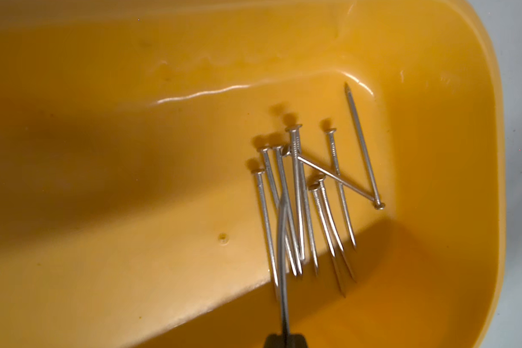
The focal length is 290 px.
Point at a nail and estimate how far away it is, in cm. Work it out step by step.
Pixel: (353, 110)
Edge pixels: (344, 83), (380, 209)
Size in pixels = √((380 - 344)² + (209 - 83)²) = 131 px
Physical size ≈ 7.6 cm
Depth = focal length × physical size / size in pixels = 290 × 7.6 / 131 = 16.8 cm
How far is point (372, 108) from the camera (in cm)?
17.1
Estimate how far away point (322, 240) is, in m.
0.170
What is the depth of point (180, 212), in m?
0.132
